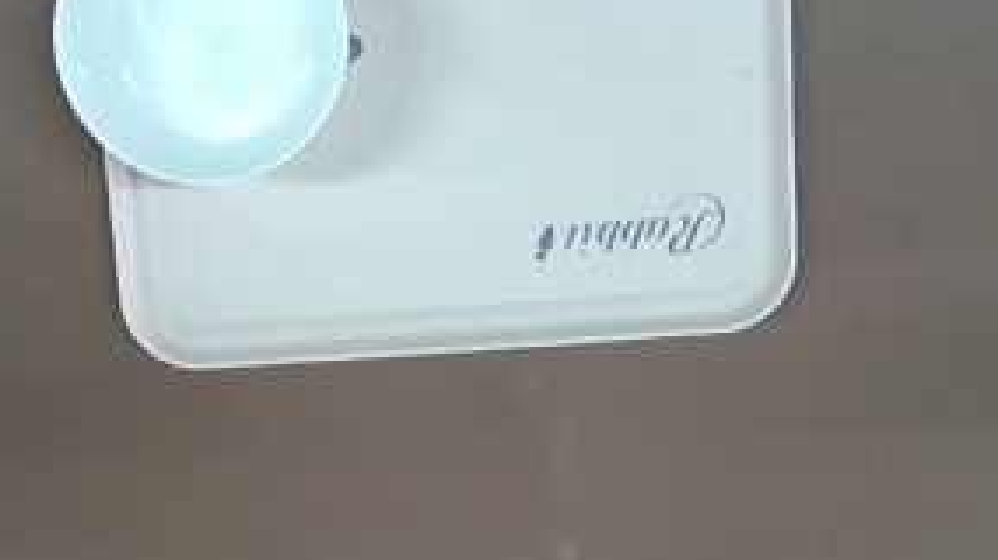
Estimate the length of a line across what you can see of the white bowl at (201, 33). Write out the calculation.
Real size ≈ 11.9 cm
Edges: (54, 36), (348, 36)
Apparent size = 348 − 54 = 294 px
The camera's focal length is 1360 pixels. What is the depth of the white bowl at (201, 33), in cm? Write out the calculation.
Distance from the camera = focal length × real size ÷ apparent size = 1360 × 11.9 ÷ 294 = 55.0 cm
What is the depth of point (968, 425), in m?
0.63
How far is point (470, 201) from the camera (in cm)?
61.2
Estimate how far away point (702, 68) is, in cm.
60.2
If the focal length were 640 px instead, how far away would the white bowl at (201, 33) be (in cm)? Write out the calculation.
Distance from the camera = focal length × real size ÷ apparent size = 640 × 11.9 ÷ 294 = 25.9 cm
